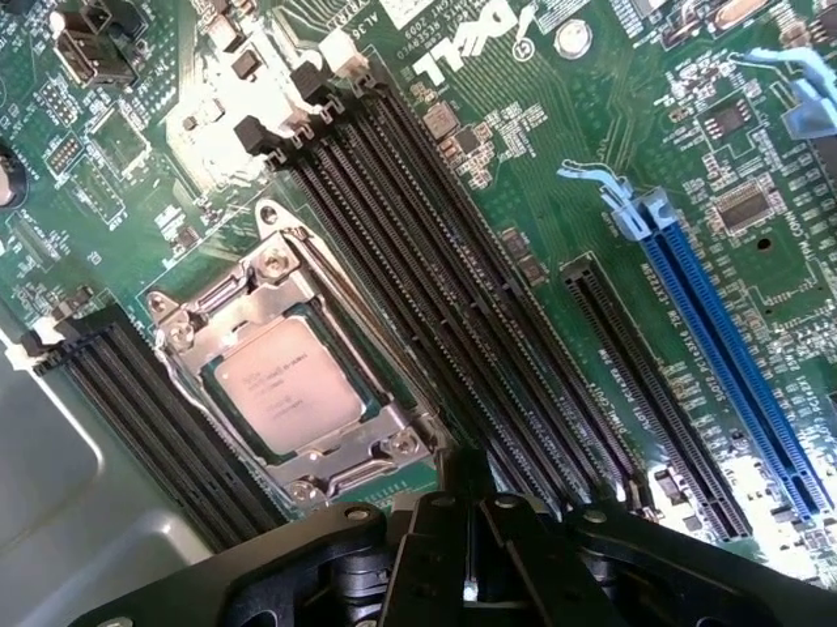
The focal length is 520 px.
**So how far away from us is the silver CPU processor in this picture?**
approx. 159 mm

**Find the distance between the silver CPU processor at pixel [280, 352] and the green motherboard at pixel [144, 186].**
approx. 68 mm

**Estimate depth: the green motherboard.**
approx. 160 mm

